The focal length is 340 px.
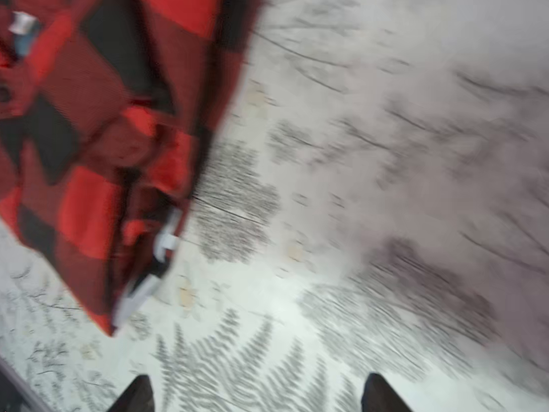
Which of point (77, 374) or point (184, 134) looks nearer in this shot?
point (184, 134)

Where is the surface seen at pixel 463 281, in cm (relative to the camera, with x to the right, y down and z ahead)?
(6.8, 2.6, 12.7)

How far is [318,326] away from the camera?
0.156 m

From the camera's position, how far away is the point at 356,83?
0.461 feet

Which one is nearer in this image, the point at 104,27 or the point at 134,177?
the point at 104,27

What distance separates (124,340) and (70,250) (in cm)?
8.4

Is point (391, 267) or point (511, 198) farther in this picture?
point (391, 267)

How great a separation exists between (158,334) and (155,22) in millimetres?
166

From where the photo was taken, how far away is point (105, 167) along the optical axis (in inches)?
6.49

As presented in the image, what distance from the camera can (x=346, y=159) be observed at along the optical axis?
0.145 metres

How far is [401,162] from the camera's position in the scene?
134mm

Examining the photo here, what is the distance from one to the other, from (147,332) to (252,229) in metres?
0.107

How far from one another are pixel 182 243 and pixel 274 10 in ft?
0.408

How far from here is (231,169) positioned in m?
0.175

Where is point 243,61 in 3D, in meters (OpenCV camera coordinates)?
(-0.016, -0.067, 0.167)

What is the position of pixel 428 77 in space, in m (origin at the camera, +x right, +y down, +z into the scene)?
(0.056, -0.045, 0.128)

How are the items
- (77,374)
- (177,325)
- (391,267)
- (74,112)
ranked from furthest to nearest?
(77,374)
(177,325)
(74,112)
(391,267)

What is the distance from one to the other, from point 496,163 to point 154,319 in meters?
0.196

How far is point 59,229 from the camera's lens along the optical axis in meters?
0.176

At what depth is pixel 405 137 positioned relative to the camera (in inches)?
5.23

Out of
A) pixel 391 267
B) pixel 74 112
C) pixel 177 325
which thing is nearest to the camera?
pixel 391 267

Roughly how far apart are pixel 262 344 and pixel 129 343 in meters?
0.108

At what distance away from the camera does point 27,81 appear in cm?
16.3
